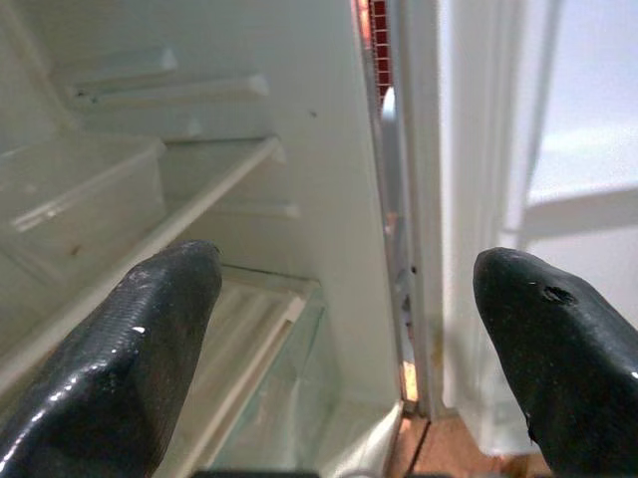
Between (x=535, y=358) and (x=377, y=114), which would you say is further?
(x=377, y=114)

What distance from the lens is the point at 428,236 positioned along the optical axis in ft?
1.254

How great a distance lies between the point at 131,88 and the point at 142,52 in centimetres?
4.3

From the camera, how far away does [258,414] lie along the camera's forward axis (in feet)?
1.285

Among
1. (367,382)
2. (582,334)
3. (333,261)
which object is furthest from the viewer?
(367,382)

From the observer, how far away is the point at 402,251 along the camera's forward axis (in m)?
0.413

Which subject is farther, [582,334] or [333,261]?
[333,261]

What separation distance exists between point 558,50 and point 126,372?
323 millimetres

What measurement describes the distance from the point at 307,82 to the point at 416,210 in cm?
14.8

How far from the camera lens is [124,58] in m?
0.377

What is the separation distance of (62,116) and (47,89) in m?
0.029

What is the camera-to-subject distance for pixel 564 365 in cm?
6.7

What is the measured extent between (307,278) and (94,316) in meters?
0.410

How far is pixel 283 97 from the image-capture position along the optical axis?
13.58 inches

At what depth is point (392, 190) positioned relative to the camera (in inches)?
14.69

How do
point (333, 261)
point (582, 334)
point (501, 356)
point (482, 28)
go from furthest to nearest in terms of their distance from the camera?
point (333, 261) > point (482, 28) > point (501, 356) > point (582, 334)

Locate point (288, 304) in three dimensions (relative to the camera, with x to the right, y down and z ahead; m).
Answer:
(-0.036, 0.069, 0.431)

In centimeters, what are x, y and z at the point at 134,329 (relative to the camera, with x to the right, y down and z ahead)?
(-2.9, 1.4, 6.2)

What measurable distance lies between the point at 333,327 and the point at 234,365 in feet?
0.557

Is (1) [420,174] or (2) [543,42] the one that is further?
(1) [420,174]

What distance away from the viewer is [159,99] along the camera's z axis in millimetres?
390

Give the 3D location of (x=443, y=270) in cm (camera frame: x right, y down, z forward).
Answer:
(11.7, 3.0, 39.5)

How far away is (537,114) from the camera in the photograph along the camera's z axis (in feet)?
0.984
